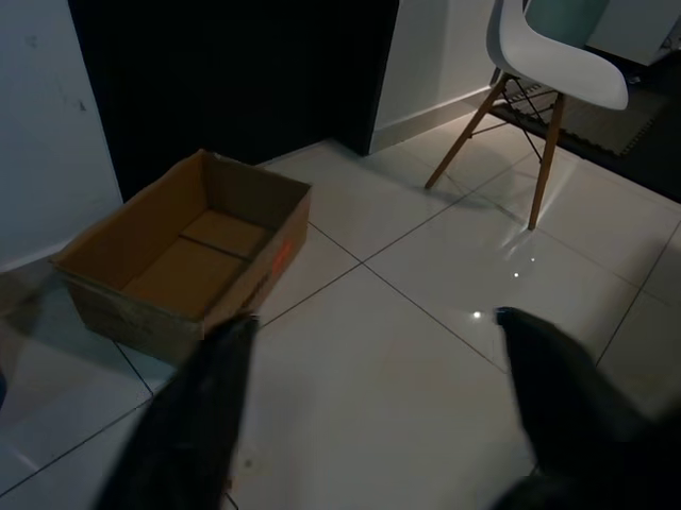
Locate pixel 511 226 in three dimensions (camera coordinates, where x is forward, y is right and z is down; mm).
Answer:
(1318, 531, -75)

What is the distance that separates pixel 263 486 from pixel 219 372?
2.439 feet

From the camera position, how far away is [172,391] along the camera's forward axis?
7.5 cm

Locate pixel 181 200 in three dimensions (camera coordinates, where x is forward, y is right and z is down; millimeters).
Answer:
(1033, -380, -123)

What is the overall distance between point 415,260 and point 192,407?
3.616 ft

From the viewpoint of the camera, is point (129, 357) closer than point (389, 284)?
Yes

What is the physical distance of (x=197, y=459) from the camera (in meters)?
0.07

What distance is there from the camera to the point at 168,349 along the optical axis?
0.80m

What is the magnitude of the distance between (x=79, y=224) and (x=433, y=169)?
1079 mm

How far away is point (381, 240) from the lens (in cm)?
118.5

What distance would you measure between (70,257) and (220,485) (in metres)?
0.84

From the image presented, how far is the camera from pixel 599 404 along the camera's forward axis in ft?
0.24

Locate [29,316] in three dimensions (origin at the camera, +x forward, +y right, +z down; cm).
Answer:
(87.3, -63.3, 13.2)

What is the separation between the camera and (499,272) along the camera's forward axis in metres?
1.17

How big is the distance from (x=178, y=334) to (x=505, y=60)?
1.02 m

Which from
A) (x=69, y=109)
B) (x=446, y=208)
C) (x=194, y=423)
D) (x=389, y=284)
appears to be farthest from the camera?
(x=446, y=208)

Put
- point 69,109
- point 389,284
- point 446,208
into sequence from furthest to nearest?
point 446,208 → point 389,284 → point 69,109

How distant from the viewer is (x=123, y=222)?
87.4 cm

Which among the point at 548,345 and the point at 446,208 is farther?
the point at 446,208

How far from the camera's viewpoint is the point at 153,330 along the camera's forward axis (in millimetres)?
772

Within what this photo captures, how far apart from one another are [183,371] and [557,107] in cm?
130.2

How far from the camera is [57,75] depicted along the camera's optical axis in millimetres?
721

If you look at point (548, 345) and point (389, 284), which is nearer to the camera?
point (548, 345)
